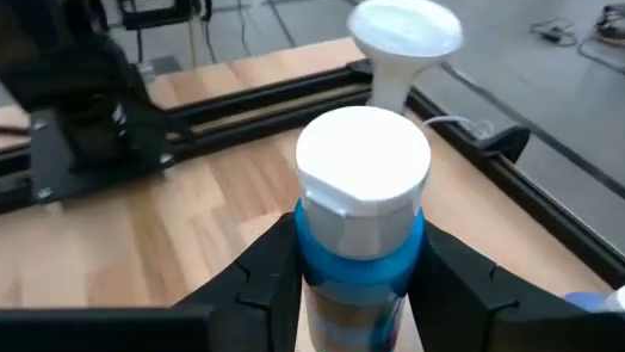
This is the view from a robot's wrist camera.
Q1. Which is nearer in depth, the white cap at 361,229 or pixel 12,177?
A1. white cap at 361,229

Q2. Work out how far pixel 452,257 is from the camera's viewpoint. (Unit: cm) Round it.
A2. 8

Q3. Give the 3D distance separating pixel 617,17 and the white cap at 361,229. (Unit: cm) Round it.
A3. 363

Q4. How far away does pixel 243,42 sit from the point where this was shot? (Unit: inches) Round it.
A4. 94

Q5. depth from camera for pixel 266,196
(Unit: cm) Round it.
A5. 39

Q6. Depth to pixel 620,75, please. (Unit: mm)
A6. 2344

